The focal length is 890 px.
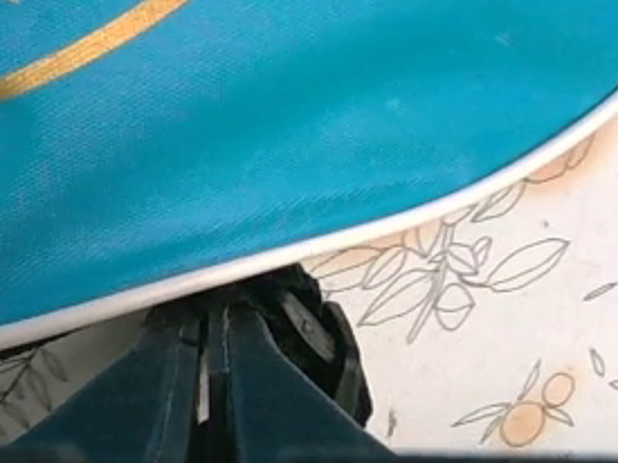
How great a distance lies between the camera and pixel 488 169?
139mm

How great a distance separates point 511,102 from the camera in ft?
0.450

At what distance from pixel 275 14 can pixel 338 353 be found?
0.054 metres

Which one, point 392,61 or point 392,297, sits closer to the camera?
point 392,61

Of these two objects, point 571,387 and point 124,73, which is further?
point 571,387

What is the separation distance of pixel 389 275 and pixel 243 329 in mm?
60

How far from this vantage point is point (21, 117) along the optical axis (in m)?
0.107

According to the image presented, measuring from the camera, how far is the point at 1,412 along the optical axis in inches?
5.60

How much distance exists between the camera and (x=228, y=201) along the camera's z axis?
4.74 inches

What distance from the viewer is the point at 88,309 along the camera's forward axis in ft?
0.373

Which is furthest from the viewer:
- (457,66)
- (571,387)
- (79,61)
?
(571,387)

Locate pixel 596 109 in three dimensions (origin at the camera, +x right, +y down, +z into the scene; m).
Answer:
(0.045, -0.020, 0.145)

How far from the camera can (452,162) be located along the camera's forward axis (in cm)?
13.5

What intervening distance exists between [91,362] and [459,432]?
82mm

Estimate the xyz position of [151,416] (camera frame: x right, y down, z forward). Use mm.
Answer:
(-16, 18, 87)

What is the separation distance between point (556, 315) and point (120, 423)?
0.130m

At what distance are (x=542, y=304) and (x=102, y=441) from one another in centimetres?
13.0

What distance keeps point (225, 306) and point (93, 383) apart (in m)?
0.033

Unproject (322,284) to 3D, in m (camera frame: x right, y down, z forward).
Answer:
(0.002, 0.010, 0.165)

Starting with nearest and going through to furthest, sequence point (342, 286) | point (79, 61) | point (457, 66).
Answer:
point (79, 61) < point (457, 66) < point (342, 286)

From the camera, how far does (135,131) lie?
0.113 m

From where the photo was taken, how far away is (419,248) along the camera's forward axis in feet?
0.566

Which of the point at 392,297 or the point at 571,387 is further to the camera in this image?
the point at 571,387
